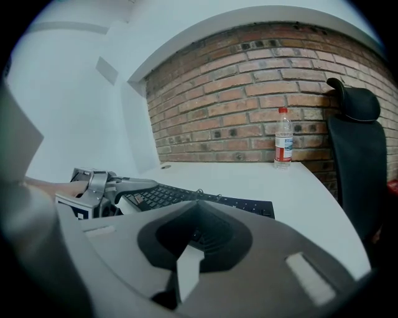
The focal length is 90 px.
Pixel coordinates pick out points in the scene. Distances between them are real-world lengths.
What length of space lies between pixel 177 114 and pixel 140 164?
0.462 m

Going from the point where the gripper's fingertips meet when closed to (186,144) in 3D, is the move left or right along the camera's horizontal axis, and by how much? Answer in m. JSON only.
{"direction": "left", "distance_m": 0.070}

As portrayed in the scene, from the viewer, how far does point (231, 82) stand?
36.4cm

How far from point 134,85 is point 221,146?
829mm

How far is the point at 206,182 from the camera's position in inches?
13.81

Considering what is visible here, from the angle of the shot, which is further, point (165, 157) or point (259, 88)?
point (165, 157)

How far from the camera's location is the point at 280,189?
0.215 m

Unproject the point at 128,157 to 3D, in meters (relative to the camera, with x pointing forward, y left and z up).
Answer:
(0.591, 0.514, -0.005)

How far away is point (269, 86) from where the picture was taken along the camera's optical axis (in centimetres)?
29.6

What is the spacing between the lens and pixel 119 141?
54.3 centimetres

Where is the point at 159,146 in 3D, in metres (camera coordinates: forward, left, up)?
(0.727, 0.320, 0.086)

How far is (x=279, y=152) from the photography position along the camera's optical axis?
0.286 m

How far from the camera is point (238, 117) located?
40.1 cm

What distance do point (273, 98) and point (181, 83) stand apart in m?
0.503

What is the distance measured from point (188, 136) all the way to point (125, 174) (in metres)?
0.534

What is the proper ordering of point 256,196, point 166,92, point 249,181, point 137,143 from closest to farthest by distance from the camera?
point 256,196 → point 249,181 → point 166,92 → point 137,143

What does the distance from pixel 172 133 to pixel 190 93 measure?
0.281 meters

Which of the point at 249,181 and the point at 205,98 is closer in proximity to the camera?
the point at 249,181

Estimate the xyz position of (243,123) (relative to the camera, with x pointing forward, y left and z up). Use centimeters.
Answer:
(39.9, -21.0, 15.6)

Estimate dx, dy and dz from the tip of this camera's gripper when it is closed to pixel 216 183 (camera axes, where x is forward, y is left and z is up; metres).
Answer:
(0.223, -0.071, -0.044)

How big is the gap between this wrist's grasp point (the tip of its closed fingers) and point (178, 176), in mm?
348

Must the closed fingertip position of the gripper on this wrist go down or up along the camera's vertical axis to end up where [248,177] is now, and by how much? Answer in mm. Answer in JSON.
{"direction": "down", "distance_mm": 25}

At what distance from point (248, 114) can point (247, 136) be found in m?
0.101

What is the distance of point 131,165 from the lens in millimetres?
609

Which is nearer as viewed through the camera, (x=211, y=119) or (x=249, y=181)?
(x=249, y=181)

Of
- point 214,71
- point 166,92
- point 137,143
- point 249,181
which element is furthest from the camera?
point 137,143

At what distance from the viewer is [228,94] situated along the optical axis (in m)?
0.391
